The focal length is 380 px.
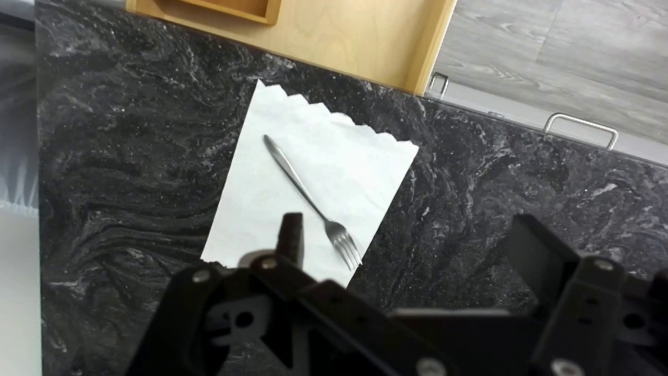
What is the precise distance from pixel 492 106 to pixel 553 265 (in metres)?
1.00

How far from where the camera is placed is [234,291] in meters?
0.11

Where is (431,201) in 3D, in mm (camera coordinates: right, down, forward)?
(117, 16, 470)

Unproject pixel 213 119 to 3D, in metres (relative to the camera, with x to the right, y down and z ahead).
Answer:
(-0.141, -0.079, 0.438)

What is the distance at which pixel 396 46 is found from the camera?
548mm

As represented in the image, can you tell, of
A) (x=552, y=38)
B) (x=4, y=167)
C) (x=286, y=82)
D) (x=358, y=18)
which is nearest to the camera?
(x=286, y=82)

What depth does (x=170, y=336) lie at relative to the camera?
8.5 centimetres

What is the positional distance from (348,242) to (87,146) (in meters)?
0.33

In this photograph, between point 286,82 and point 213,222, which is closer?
point 286,82

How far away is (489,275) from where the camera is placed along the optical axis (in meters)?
0.51

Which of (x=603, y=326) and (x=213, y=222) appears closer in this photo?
(x=603, y=326)

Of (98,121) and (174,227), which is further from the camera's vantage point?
(174,227)

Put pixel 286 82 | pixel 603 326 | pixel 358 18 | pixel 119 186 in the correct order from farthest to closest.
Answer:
pixel 358 18 > pixel 119 186 > pixel 286 82 > pixel 603 326

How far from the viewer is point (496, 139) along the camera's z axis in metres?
0.44

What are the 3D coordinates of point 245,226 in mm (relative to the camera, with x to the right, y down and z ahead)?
(-116, 48, 488)

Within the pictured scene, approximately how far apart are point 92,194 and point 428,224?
421 mm

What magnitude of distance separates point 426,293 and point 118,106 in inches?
17.59

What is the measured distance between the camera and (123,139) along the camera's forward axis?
1.472 ft

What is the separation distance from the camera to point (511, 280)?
0.51 metres

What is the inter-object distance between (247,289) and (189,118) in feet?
1.22

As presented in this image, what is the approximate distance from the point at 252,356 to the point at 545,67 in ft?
4.00

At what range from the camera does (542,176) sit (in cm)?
45.5

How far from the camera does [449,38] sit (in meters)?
1.21
